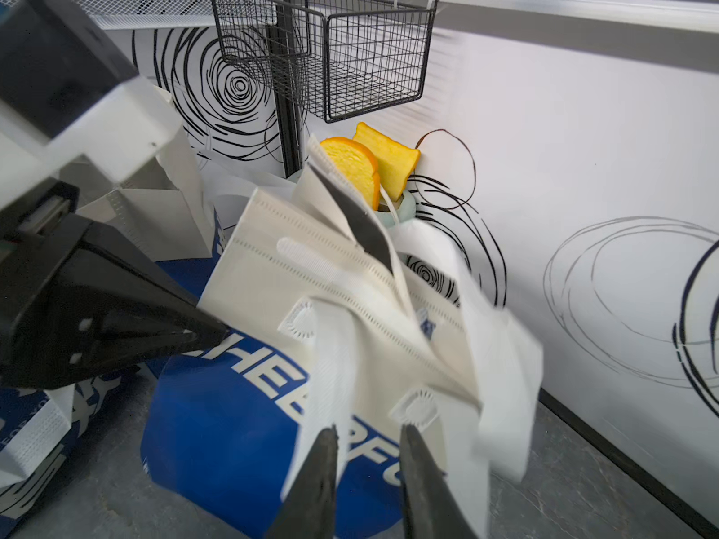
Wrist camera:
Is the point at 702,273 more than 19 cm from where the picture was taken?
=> Yes.
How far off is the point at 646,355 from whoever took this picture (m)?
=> Approximately 0.344 m.
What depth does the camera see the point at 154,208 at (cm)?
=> 27.8 cm.
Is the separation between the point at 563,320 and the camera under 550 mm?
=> Yes.
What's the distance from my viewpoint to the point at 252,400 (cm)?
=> It's about 19.5 cm away.
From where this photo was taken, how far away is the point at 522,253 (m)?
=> The point at 522,253 sits about 0.417 m away.
